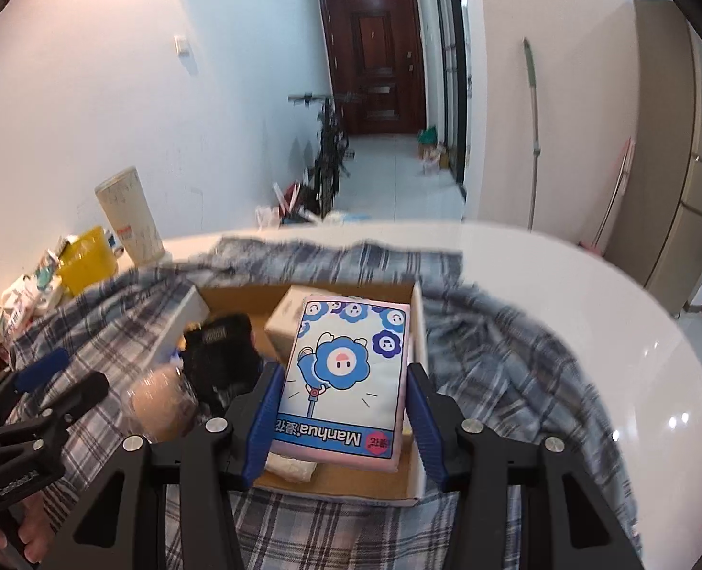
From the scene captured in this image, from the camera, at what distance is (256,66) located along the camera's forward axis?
141.3cm

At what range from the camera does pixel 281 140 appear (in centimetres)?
194.3

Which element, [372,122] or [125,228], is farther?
[372,122]

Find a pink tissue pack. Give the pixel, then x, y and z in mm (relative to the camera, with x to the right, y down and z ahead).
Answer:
[346,376], at (-1, 34, 106)

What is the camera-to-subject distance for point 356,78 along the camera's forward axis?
3142mm

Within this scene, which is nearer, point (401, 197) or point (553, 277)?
point (553, 277)

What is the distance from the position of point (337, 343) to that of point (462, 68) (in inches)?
95.57

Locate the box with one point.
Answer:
(421, 338)

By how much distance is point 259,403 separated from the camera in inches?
3.31

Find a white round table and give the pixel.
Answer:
[605,319]

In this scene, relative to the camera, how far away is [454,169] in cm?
235.1

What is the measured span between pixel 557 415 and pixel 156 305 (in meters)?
0.442

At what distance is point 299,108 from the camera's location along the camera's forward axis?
225.3 centimetres

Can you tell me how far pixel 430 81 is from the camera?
278.3 cm

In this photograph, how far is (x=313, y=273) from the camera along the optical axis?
0.355m

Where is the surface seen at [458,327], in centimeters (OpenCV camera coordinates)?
(10.1, 4.0, 26.2)

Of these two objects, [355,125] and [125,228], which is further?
[355,125]

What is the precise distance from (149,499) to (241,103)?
1786mm

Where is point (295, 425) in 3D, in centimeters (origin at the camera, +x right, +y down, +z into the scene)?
(-2.0, 5.0, 9.5)

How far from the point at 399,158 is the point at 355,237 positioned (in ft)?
9.418
